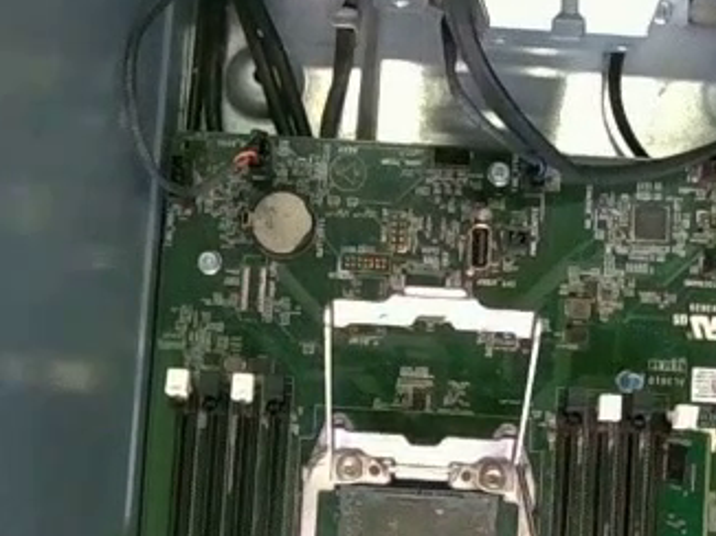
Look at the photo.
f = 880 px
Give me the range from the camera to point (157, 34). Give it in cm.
About 28.4 cm from the camera.
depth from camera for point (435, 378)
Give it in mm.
285 mm.
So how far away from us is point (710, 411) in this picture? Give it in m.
Approximately 0.279 m.
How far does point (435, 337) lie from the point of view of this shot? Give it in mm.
Somewhere near 287 mm.
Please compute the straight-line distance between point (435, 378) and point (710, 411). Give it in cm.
9.1 cm
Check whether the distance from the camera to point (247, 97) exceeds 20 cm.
Yes.
